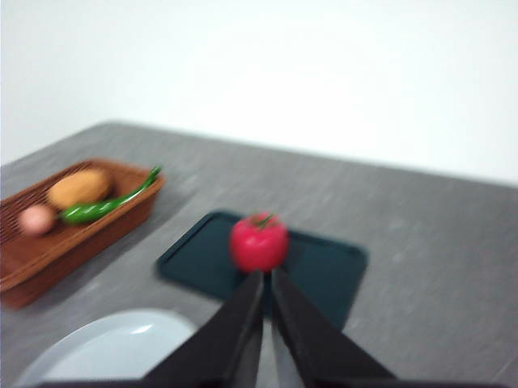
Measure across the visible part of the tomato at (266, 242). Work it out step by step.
Actual size ≈ 7.6 cm
Opposite edges: (229, 244), (288, 241)
Apparent size = √((288 − 229)² + (244 − 241)²) = 59 px
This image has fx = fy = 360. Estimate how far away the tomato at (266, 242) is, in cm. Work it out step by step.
Distance from the camera = focal length × actual size / apparent size = 360 × 7.6 / 59 = 46.4 cm
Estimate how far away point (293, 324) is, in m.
0.09
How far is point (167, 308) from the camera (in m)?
0.45
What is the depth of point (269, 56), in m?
0.75
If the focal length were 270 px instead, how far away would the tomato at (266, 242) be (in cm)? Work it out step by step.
Distance from the camera = focal length × actual size / apparent size = 270 × 7.6 / 59 = 34.8 cm
